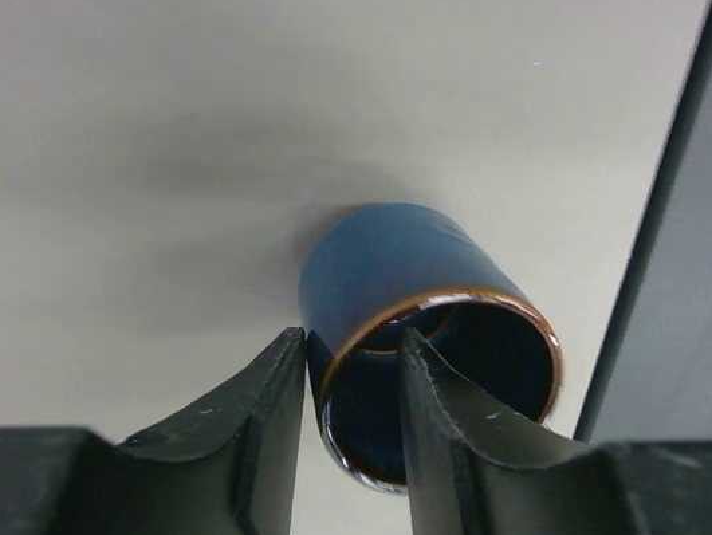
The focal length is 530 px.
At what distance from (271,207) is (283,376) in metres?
0.087

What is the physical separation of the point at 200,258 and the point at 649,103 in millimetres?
170

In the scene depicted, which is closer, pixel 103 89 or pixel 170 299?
pixel 103 89

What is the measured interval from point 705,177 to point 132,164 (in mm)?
212

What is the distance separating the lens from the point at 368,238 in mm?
157

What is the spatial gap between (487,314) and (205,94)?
112 mm

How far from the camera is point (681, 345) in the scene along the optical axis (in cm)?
24.2

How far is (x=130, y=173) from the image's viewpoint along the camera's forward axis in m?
0.168

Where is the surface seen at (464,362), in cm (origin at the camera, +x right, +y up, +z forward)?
(3.5, -3.1, 17.1)

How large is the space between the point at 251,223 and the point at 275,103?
0.136 ft

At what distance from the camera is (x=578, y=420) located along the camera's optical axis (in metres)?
0.256

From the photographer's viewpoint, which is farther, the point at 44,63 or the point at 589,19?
the point at 589,19

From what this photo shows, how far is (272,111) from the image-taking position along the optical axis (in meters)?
0.167

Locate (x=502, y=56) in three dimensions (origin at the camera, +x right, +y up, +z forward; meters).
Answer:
(0.048, 0.069, 0.173)

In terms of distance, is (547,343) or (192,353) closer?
(547,343)

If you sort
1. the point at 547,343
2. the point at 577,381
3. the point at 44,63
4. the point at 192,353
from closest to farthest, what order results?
the point at 547,343 < the point at 44,63 < the point at 192,353 < the point at 577,381

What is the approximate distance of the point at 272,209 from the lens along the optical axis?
0.182 metres

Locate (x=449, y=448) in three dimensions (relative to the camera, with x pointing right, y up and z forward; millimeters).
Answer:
(12, -24, 69)

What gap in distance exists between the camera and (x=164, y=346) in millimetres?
198

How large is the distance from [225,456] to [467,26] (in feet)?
0.498

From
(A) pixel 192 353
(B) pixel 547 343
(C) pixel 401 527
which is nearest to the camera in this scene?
(B) pixel 547 343

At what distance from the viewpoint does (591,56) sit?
7.00 inches

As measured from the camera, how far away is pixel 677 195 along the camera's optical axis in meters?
0.207
